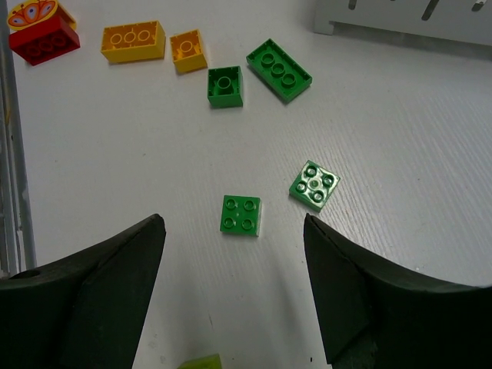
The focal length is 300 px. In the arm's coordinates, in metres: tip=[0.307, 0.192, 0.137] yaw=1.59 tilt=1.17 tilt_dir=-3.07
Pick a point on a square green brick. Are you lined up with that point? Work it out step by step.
Square green brick: pixel (241, 215)
Spot straight below the gripper: (257, 246)
Gap right in the picture: about -0.012 m
Gap up in the picture: about 0.024 m
Picture right, in the arm's axes = (cos(yaw), sin(yaw)) = (cos(1.59), sin(1.59)) = (-0.019, 1.000)
Picture up, in the arm's axes = (-sin(yaw), cos(yaw)) = (-1.000, -0.019)
Move = gap right * picture right + gap up * picture up = -0.012 * (-0.019, 1.000) + 0.024 * (-1.000, -0.019) = (-0.024, -0.012) m
New position = tip + move = (0.307, 0.192) + (-0.024, -0.012) = (0.283, 0.180) m
Distance to move = sqrt((-0.024)^2 + (-0.012)^2) = 0.027 m
Lined up (within 0.02 m)? 0.027 >= 0.02, so no
